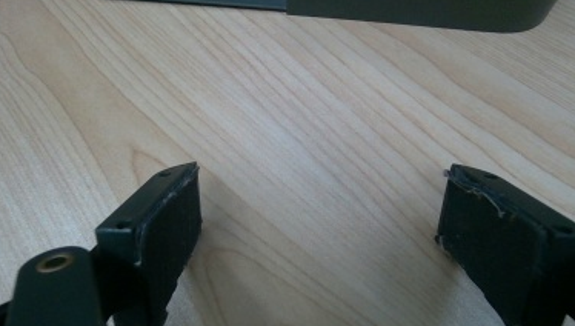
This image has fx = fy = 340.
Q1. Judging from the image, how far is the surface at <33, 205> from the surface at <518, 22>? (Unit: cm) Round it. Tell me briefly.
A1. The distance is about 20 centimetres.

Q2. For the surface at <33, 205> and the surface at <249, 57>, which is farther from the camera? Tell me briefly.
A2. It would be the surface at <249, 57>.

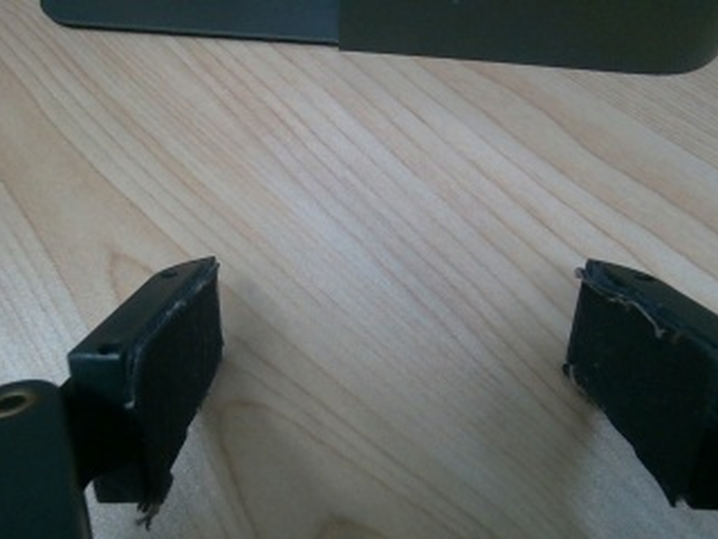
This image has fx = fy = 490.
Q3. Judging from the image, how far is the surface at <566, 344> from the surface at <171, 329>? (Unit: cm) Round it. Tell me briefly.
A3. The distance is about 8 centimetres.

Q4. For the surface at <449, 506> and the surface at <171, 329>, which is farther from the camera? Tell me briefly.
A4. It would be the surface at <449, 506>.

